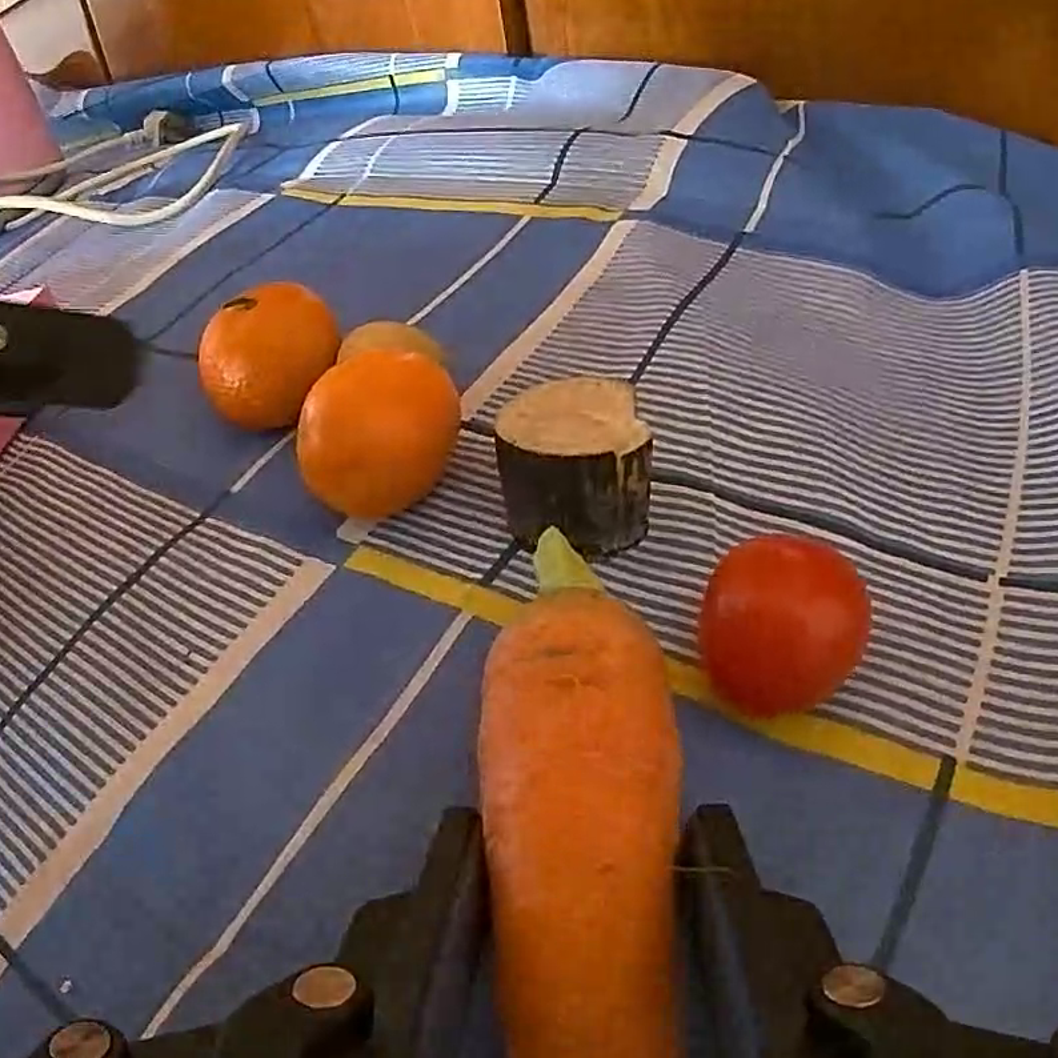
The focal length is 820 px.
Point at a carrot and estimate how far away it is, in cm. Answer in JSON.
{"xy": [576, 738], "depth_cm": 10.8}
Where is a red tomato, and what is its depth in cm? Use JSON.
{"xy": [784, 617], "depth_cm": 12.5}
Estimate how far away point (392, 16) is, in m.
0.37
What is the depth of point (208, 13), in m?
0.40
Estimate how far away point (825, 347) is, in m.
0.20
